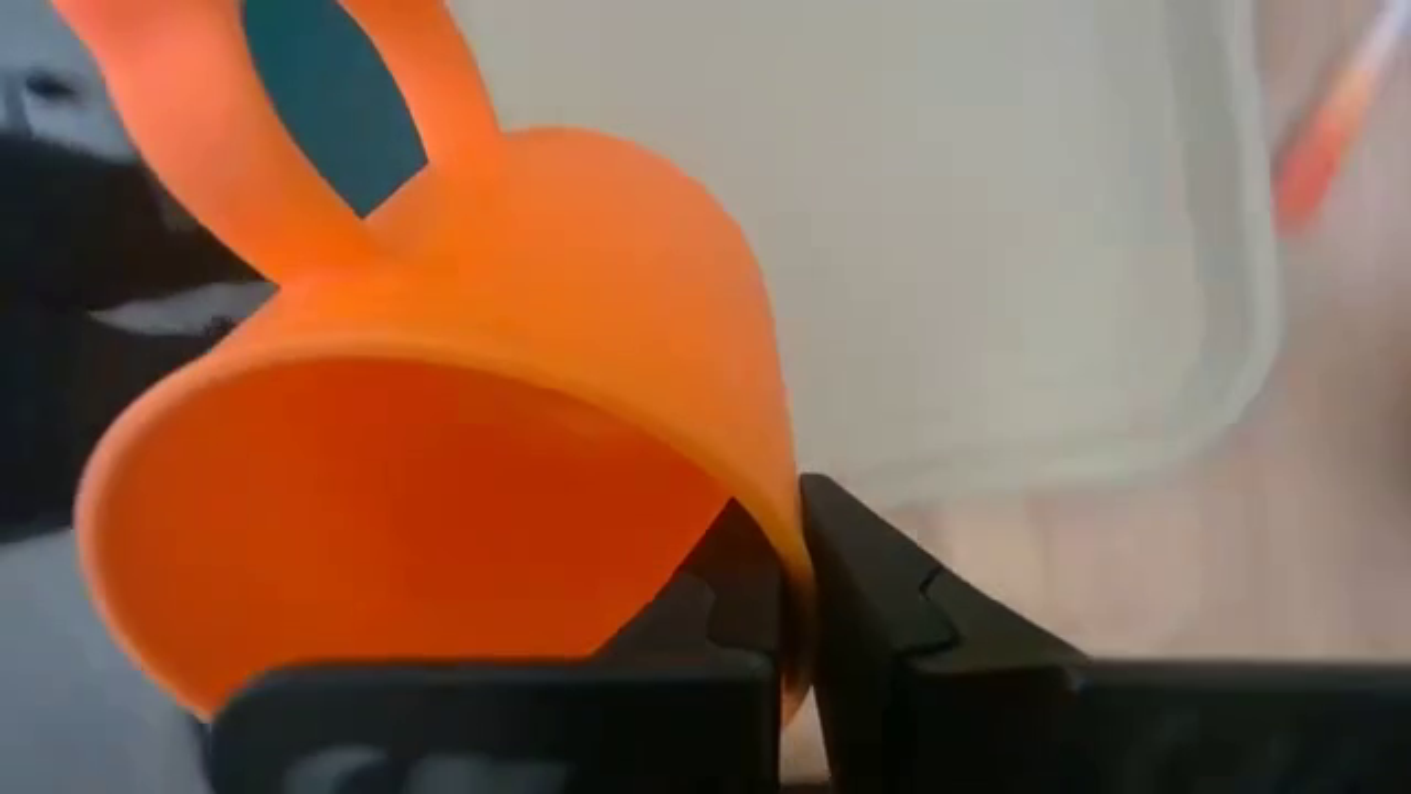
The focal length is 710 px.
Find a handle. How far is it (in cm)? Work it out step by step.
Pixel: (232, 166)
Opposite edges: (153, 165), (268, 99)
Apparent size = √((268 − 153)² + (165 − 99)²) = 133 px
Physical size ≈ 1.4 cm
Depth = focal length × physical size ÷ apparent size = 710 × 1.4 ÷ 133 = 7.5 cm
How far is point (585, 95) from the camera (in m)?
0.368
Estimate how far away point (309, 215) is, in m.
0.082
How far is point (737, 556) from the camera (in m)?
0.075
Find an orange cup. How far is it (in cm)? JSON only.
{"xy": [428, 477], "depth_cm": 13.6}
